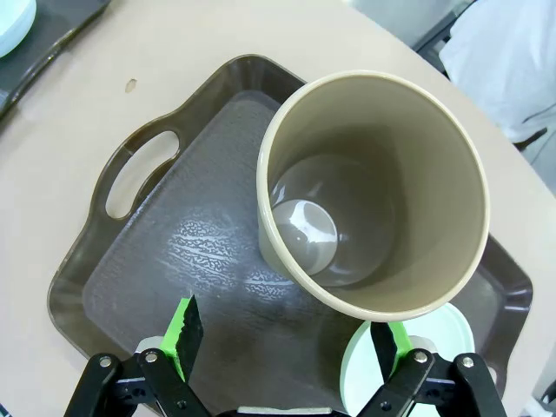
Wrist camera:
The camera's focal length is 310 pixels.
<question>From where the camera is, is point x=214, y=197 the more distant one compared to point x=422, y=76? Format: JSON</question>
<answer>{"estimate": false}</answer>
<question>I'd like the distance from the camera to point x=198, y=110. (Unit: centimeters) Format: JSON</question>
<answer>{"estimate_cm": 25.0}</answer>
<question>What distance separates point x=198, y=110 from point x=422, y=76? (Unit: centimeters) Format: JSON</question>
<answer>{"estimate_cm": 24.4}</answer>
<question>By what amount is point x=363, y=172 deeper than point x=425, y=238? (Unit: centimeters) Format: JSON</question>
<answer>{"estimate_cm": 3.6}</answer>
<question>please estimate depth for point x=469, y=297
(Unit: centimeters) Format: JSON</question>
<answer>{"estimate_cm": 26.6}</answer>
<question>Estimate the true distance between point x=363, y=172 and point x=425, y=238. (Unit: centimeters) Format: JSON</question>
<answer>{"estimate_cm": 5.4}</answer>
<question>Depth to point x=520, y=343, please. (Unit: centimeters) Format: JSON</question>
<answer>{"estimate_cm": 26.8}</answer>
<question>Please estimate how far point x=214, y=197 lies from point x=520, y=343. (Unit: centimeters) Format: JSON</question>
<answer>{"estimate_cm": 37.5}</answer>
